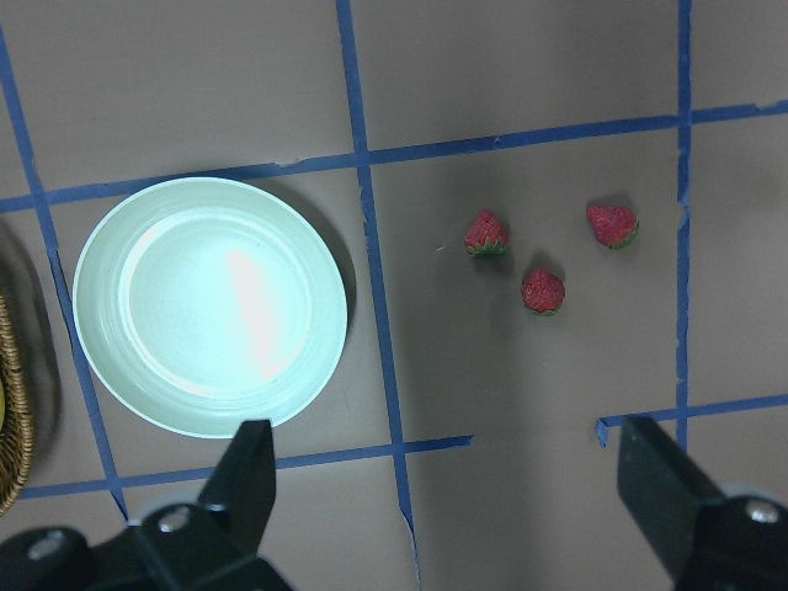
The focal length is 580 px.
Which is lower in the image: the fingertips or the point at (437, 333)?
The fingertips.
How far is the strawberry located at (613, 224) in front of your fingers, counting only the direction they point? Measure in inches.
10.6 in.
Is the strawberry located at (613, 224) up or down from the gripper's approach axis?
Up.
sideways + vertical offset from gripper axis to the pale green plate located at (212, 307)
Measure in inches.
6.4 in left, then 1.2 in down.
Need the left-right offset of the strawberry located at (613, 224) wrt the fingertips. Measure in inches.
5.2 in right.
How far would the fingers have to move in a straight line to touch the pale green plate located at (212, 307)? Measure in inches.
12.7 in.
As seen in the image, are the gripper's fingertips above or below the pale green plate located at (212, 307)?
Below.
